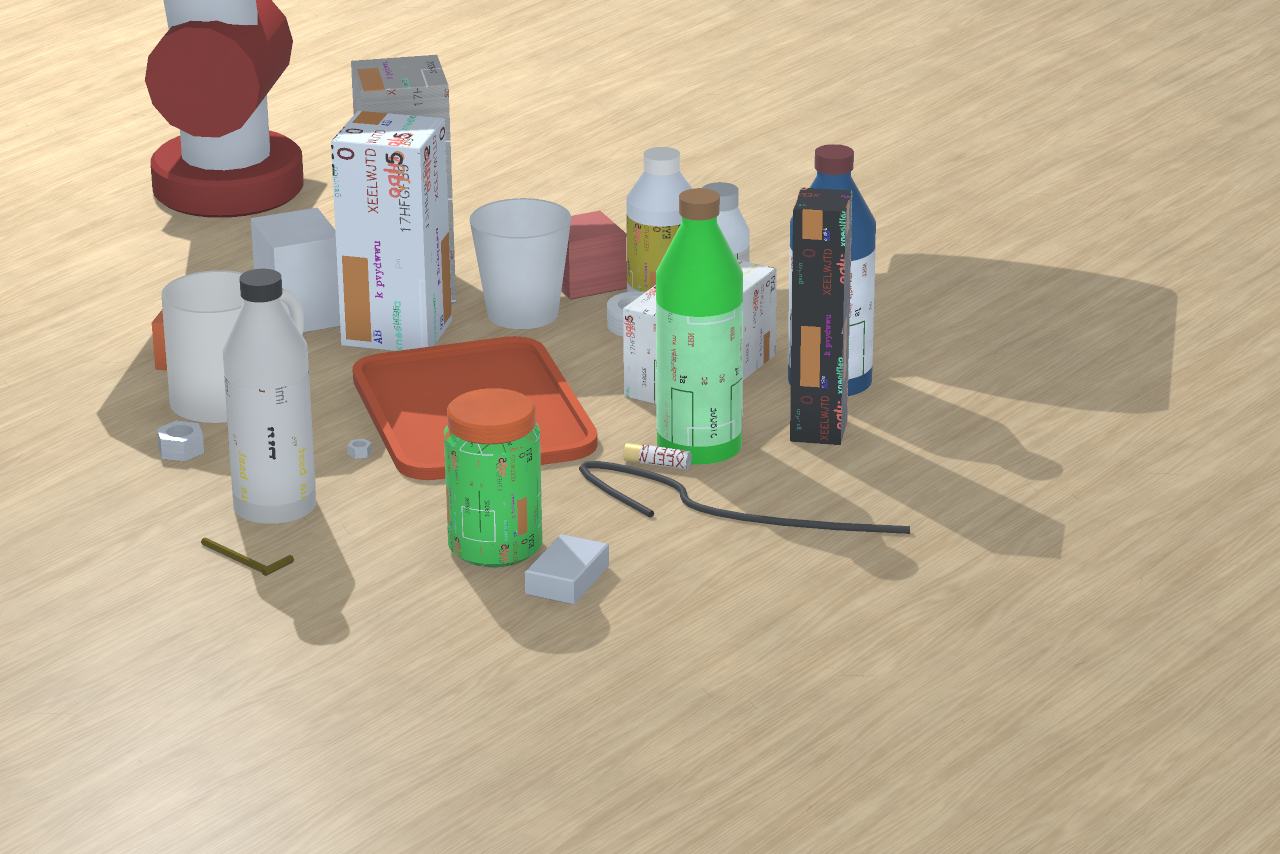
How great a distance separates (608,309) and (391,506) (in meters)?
0.343

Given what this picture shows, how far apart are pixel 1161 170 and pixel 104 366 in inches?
38.57

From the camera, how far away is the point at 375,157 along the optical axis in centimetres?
269.3

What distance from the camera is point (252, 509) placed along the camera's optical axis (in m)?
2.507

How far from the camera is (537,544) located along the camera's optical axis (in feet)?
8.053

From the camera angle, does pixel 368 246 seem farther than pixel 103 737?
Yes

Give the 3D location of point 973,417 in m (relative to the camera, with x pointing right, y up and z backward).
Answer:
(0.258, 0.007, -2.654)

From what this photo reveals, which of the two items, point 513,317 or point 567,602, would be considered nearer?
point 567,602

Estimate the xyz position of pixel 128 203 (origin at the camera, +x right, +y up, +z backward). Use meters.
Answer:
(-0.453, 0.198, -3.043)

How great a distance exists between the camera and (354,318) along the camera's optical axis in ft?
9.063

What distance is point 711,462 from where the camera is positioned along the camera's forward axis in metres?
2.588

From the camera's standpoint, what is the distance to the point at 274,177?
3013mm

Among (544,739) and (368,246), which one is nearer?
(544,739)

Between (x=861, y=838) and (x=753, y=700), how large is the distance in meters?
0.176

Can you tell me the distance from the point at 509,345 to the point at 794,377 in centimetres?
28.0

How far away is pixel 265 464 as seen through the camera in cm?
248.6

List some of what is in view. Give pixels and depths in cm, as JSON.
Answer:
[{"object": "block", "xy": [567, 569], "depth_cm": 240.3}]

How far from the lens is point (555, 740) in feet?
7.350
